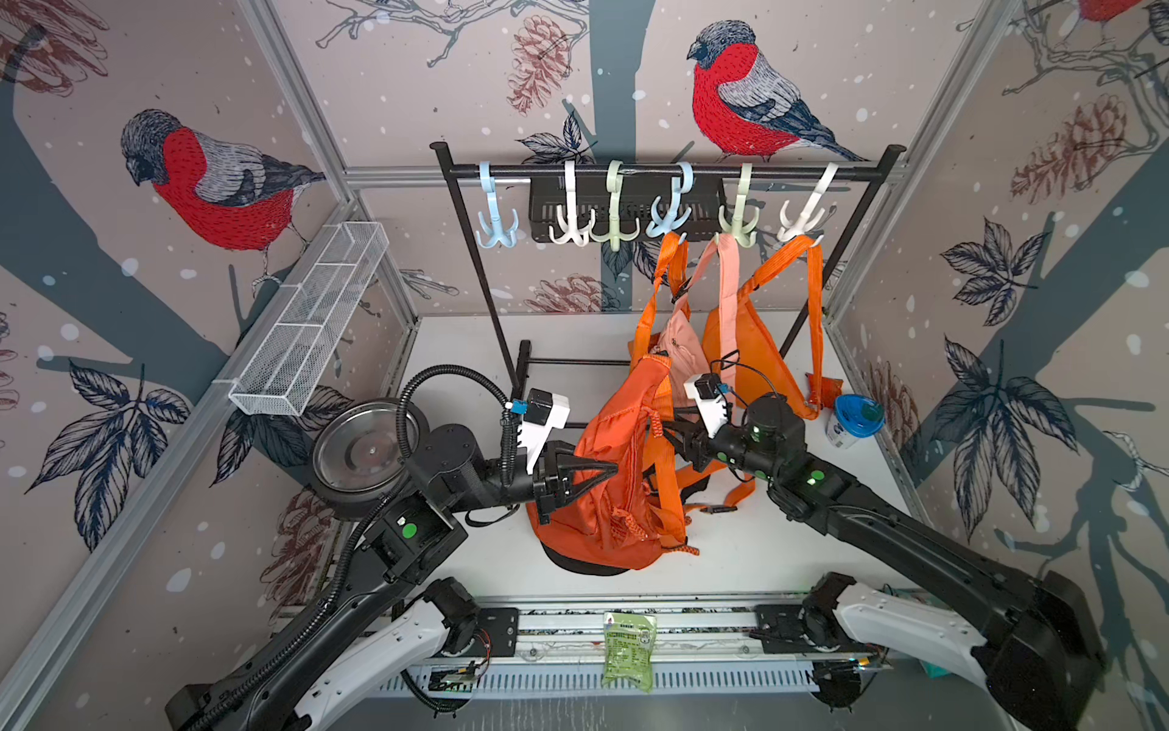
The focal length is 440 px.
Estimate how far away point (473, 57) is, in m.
0.814
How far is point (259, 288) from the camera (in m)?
0.749
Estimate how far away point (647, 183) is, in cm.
65.5
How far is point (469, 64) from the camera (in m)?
0.819
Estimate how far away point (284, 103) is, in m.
0.806
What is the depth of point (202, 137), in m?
0.647
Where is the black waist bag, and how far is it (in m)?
(581, 566), 0.799 m
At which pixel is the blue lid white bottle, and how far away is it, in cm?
(856, 416), 91.2 cm
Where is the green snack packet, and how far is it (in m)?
(630, 641), 0.726 m
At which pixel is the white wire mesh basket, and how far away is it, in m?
(306, 313), 0.798 m
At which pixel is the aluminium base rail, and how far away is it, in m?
(685, 650), 0.732 m
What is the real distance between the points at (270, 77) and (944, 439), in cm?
139.8
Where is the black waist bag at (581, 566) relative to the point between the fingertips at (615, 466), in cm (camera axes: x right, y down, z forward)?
-5.3, 24.3, 24.8
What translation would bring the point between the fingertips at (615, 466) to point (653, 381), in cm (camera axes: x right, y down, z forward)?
4.6, -10.8, -1.1
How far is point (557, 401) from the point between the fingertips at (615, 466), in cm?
12.1
